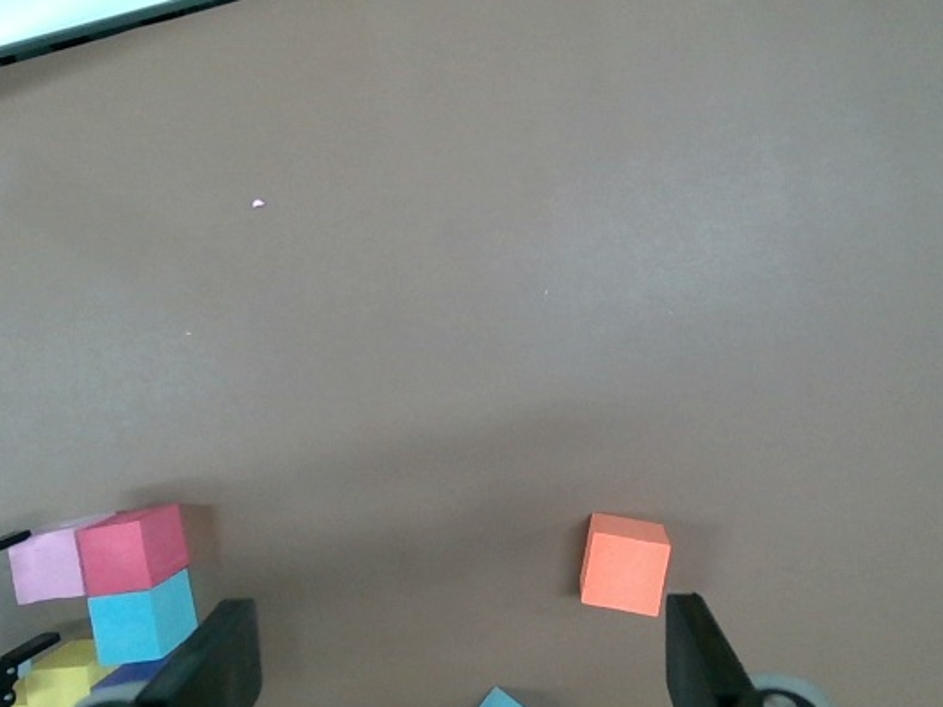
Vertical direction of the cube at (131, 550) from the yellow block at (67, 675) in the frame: up
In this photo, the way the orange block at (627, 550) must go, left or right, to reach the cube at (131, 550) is left.
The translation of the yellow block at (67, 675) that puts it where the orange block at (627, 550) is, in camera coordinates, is 48.3 cm right, 12.9 cm up and 5.8 cm back.
